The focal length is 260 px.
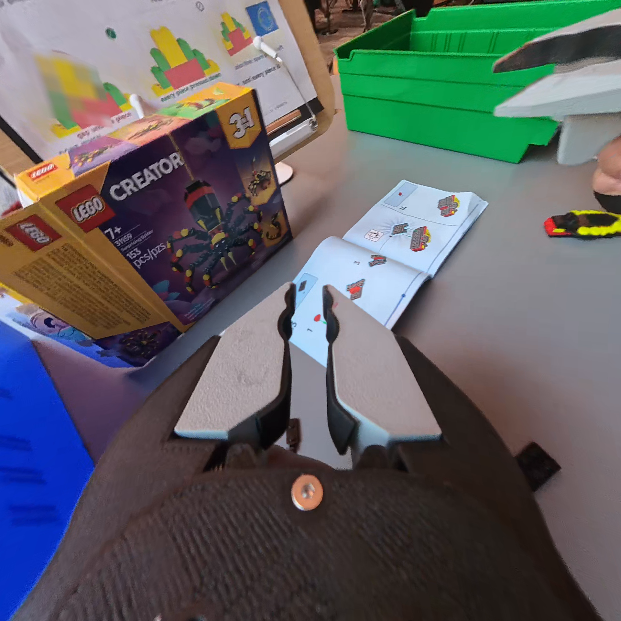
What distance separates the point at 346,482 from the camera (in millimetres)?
51

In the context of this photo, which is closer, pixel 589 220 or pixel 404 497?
pixel 404 497

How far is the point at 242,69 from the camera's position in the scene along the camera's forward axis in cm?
26.7

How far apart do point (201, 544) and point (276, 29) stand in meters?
0.42

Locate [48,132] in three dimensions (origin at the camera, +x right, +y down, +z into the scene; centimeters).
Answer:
(-19.8, -13.5, 19.7)

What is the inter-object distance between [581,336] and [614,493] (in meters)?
0.10

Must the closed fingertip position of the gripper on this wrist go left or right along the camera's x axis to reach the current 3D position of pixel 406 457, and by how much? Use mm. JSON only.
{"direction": "right", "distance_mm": 22}

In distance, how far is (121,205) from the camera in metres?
0.16

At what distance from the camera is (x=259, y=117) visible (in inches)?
7.95

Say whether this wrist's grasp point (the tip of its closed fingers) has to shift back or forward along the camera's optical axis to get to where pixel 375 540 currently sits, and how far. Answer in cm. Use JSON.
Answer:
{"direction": "back", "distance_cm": 10.8}

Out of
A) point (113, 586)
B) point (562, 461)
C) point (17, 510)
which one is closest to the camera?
point (113, 586)

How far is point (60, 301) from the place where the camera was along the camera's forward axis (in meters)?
0.16

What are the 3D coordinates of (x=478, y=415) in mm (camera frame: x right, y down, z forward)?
(44, 27, 68)

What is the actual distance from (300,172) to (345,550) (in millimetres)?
422

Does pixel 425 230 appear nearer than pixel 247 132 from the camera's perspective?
No

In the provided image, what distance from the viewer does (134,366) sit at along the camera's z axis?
22.9 cm

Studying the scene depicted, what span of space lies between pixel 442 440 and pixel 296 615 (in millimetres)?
44

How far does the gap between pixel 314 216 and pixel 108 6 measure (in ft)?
0.77

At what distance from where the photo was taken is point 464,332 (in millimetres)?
207

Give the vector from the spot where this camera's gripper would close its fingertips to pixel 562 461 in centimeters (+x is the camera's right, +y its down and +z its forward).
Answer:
(14.9, 10.4, 0.1)

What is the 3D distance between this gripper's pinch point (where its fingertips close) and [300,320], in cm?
8.0

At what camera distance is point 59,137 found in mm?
201

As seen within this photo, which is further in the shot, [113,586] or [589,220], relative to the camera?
[589,220]

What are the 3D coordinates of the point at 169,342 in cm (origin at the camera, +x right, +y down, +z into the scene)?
(-12.9, 2.9, 23.9)

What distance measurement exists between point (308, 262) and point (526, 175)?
0.28 metres

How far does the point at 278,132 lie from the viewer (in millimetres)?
295

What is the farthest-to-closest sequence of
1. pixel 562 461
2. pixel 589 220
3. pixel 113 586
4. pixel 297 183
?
pixel 297 183, pixel 589 220, pixel 562 461, pixel 113 586
